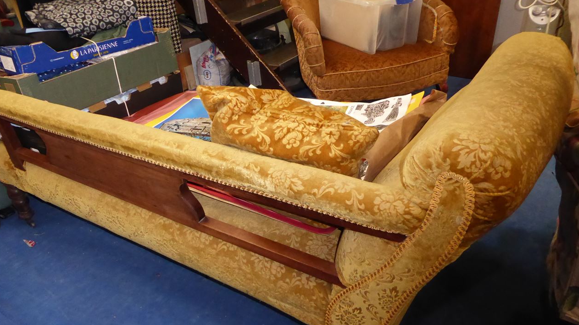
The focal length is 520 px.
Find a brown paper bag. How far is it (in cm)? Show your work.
Position in the image: (401, 134)
Edge pixels: (364, 179), (442, 92)
Size in pixels = √((442 − 364)² + (179 − 92)²) = 117 px
True size ≈ 25.1 cm
Distance = focal length × true size / size in pixels = 520 × 25.1 / 117 = 111.6 cm
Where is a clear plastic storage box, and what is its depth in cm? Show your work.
Position in the image: (369, 19)
Edge pixels: (319, 14), (418, 24)
Size in pixels = √((418 − 319)² + (24 − 14)²) = 100 px
True size ≈ 38.8 cm
Distance = focal length × true size / size in pixels = 520 × 38.8 / 100 = 201.8 cm
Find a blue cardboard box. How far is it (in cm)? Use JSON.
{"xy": [64, 58], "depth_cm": 151.4}
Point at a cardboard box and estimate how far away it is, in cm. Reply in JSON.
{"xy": [85, 77], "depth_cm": 152.7}
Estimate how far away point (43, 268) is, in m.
1.501
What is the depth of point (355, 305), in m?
1.015
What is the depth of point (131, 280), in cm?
145.1
